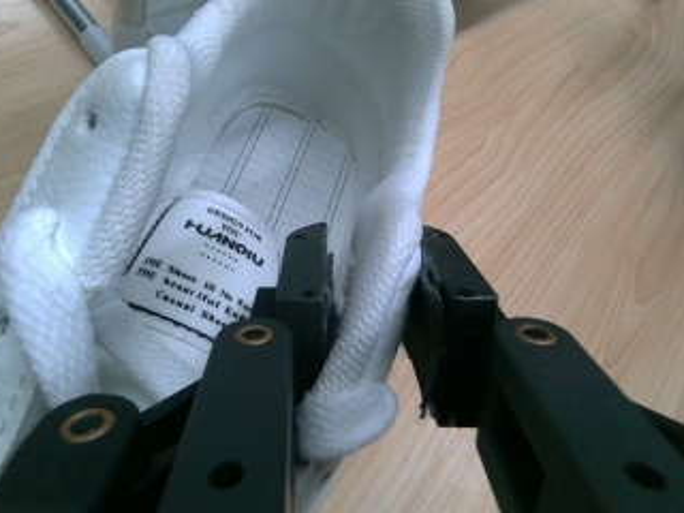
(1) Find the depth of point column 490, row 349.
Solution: ~7.8 cm
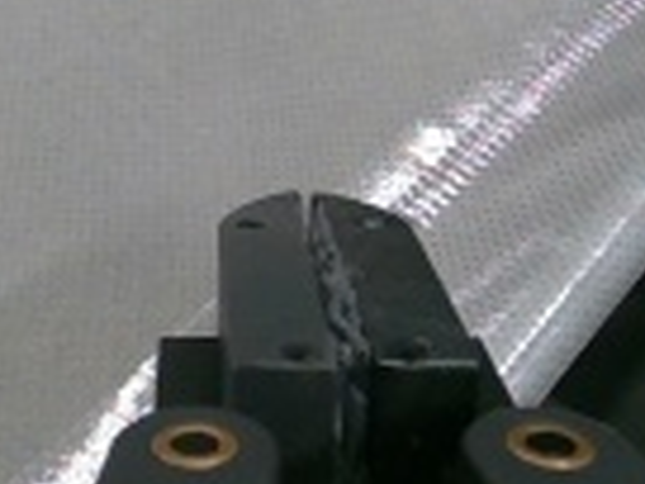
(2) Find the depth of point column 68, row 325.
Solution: ~13.7 cm
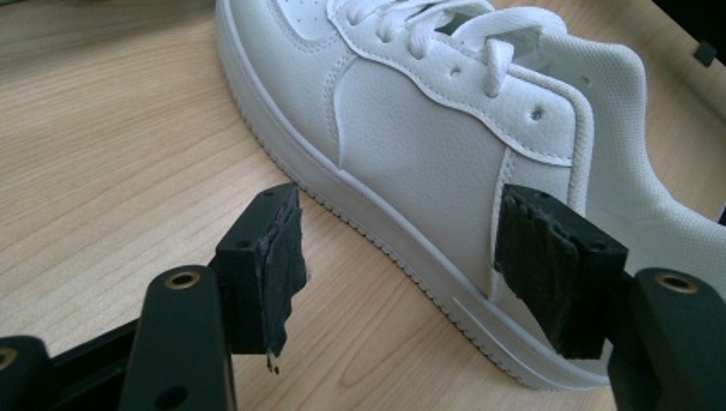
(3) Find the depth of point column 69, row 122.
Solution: ~16.3 cm
